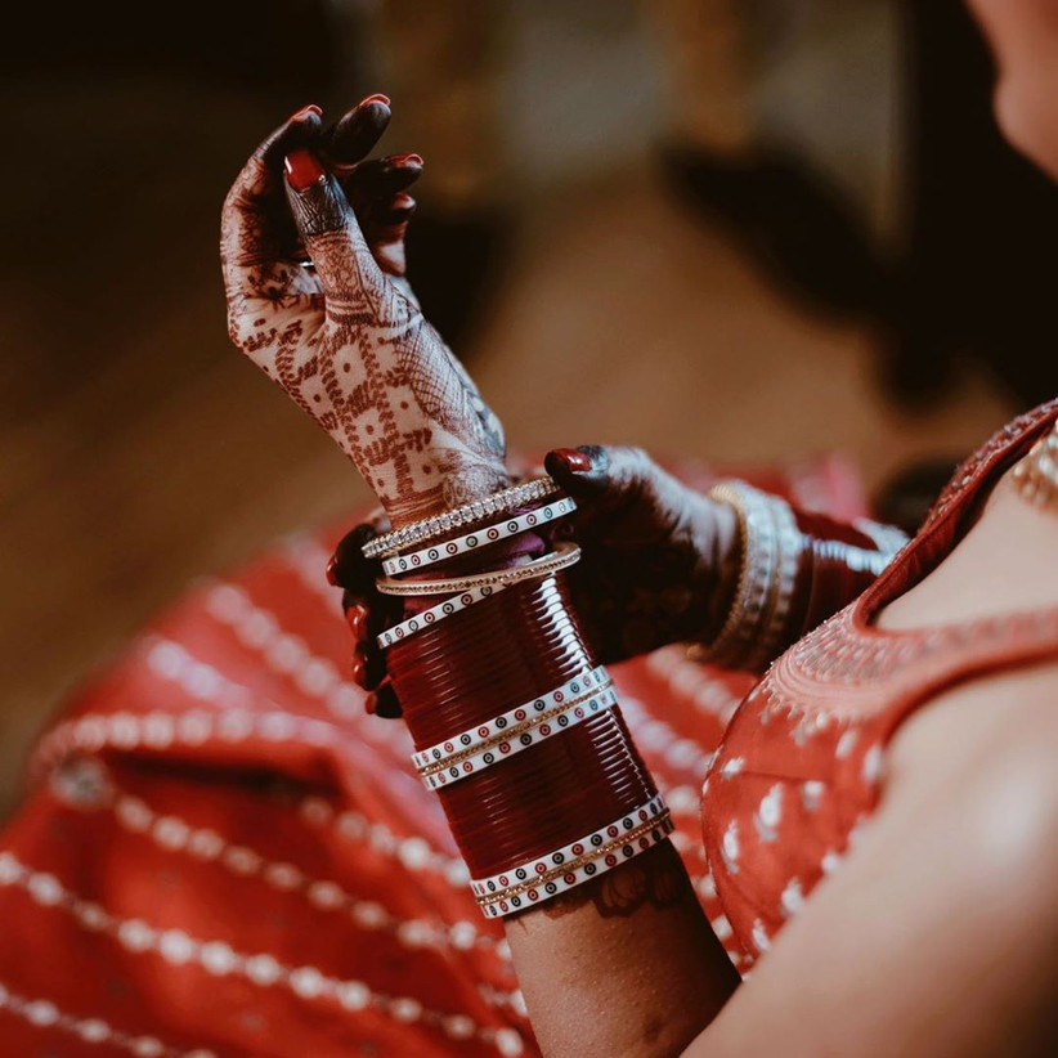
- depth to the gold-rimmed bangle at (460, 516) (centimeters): 63
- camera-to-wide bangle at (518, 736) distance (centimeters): 62
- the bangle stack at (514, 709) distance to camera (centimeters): 62
